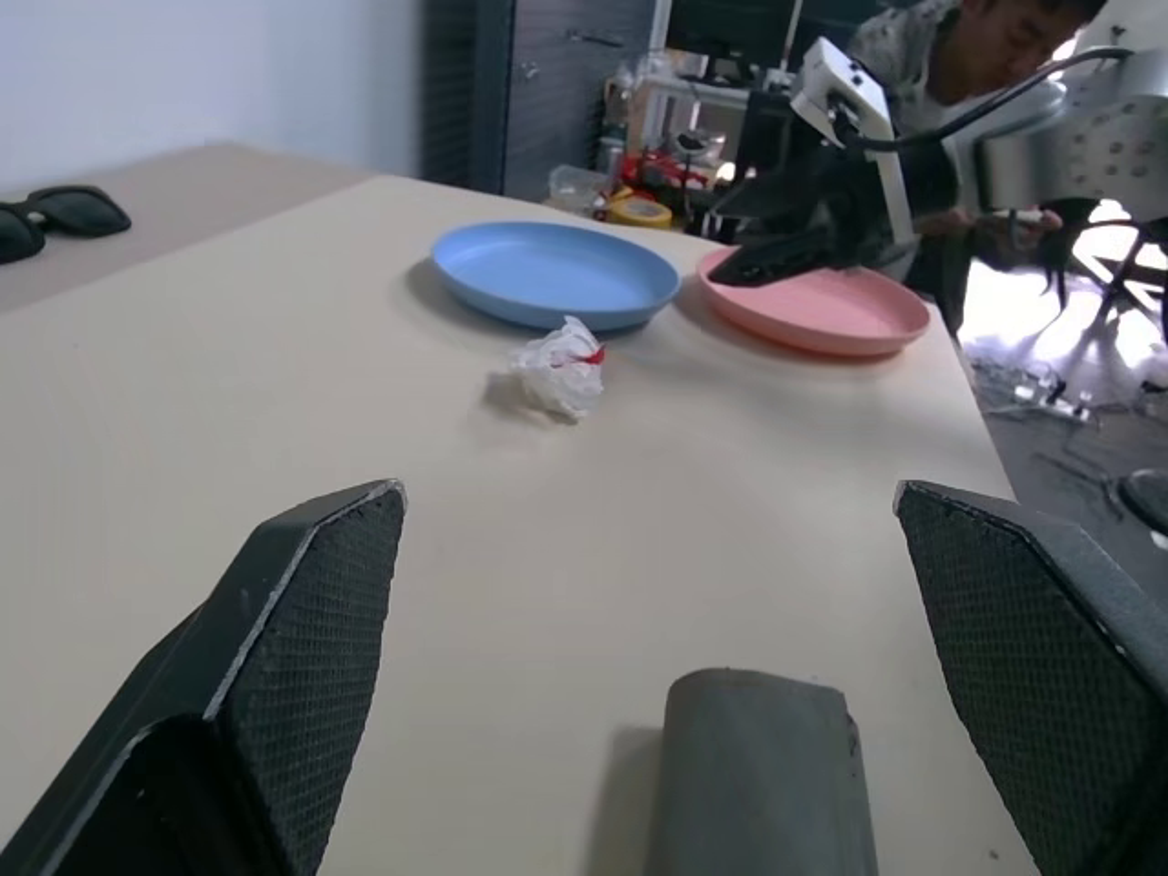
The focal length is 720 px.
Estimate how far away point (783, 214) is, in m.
0.436
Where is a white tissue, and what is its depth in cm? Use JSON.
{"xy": [553, 373], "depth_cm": 39.7}
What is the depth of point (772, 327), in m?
0.526
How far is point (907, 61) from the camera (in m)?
1.078
